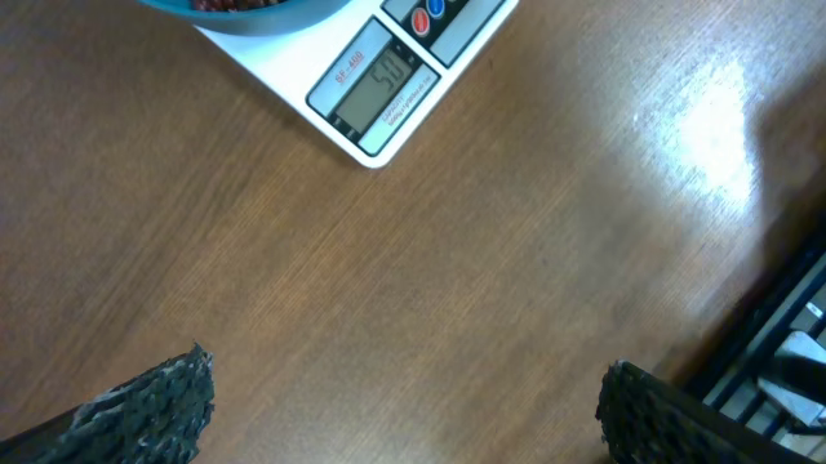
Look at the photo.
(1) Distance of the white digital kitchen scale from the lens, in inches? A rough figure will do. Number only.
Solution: 10
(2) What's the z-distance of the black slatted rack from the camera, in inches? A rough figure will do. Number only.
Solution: 11
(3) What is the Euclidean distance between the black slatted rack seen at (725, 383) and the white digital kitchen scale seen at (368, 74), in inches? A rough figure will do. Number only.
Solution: 12
